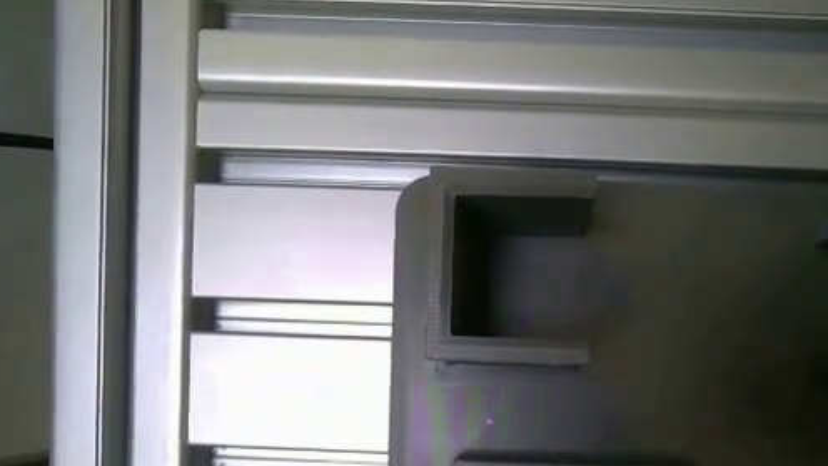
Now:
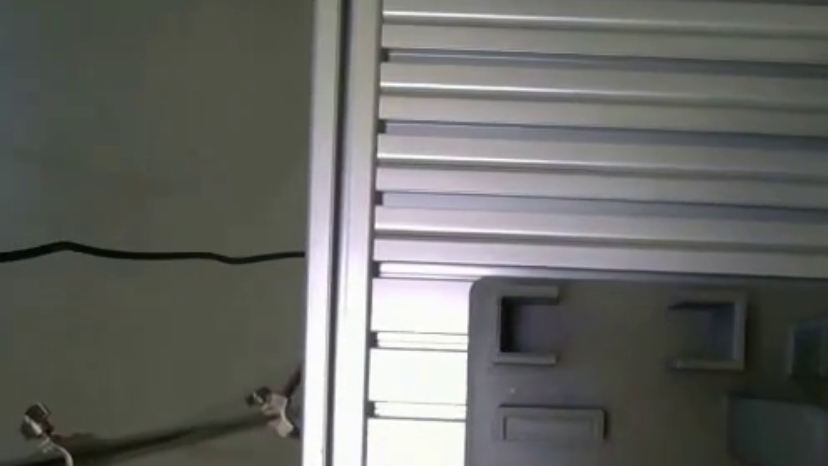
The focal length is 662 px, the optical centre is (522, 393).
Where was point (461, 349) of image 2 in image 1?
[380, 336]
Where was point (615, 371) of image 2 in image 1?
[712, 382]
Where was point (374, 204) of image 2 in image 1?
[199, 27]
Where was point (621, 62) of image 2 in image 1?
out of view
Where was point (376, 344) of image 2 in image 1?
[206, 325]
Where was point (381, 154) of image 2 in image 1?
out of view
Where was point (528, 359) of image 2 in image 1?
[524, 355]
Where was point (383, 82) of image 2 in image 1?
out of view
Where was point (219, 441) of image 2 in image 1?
hidden
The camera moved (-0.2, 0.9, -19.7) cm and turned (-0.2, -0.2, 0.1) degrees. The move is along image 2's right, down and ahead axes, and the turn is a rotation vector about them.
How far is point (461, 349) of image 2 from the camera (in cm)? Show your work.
Match in image 1: (380, 336)
Lens distortion: small
Corrected for the turn = (380, 336) rotated by (0.2, 0.2, -0.1) degrees = (382, 334)
Disparity in x = 382 - 461 = -79 px
Pixels from centre = 382 - 522 = -140 px
Depth = (focal length * move right - pixels from centre * move ahead) / disparity = (662 * (-0.2) - (-140) * (-19.7)) / (-79) = (-132.4 - 2758) / (-79) = -2890.4 / (-79) = 36.6 cm
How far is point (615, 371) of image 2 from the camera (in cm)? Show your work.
Match in image 1: (712, 382)
Lens distortion: small
Corrected for the turn = (712, 382) rotated by (0.2, 0.2, -0.1) degrees = (714, 379)
Disparity in x = 714 - 615 = 99 px
Pixels from centre = 714 - 522 = 192 px
Depth = (focal length * move right - pixels from centre * move ahead) / disparity = (662 * (-0.2) - 192 * (-19.7)) / 99 = (-132.4 - (-3782.4)) / 99 = 3650 / 99 = 36.9 cm
